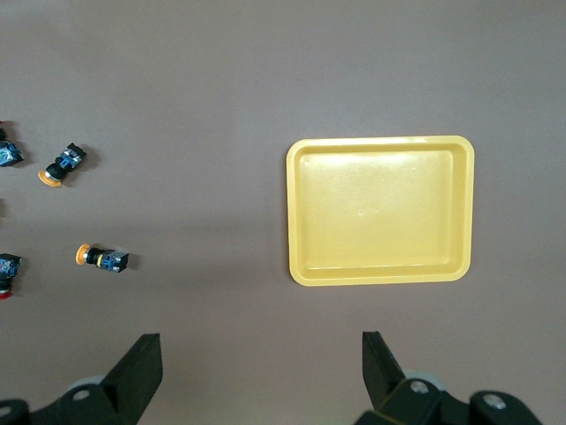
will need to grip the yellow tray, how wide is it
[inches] Best guess: 13.2 in.
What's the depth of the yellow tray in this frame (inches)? Approximately 25.1 in.
